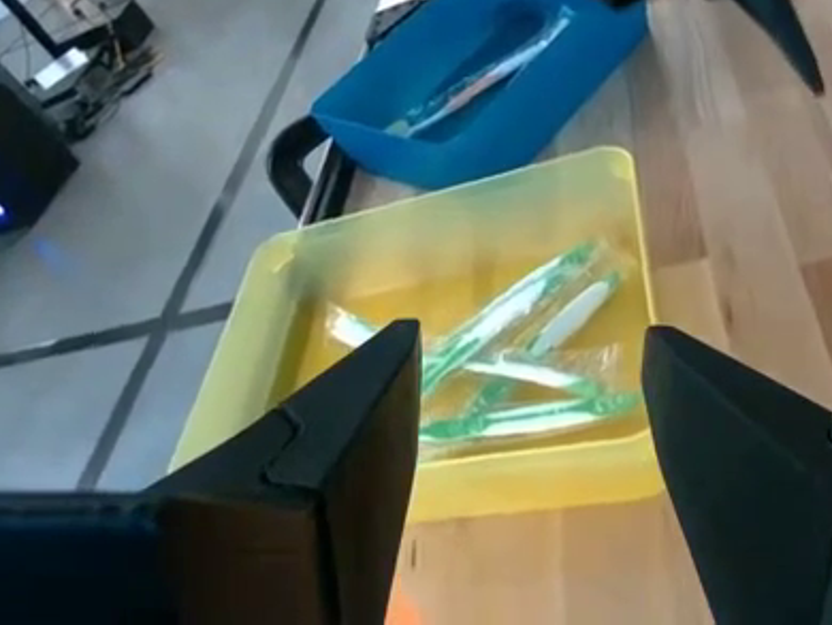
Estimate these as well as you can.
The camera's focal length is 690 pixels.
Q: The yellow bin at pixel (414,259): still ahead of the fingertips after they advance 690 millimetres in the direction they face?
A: No.
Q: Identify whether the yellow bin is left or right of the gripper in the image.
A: Left.
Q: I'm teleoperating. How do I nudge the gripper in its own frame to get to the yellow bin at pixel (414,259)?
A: Left 51 millimetres, down 112 millimetres, forward 339 millimetres.
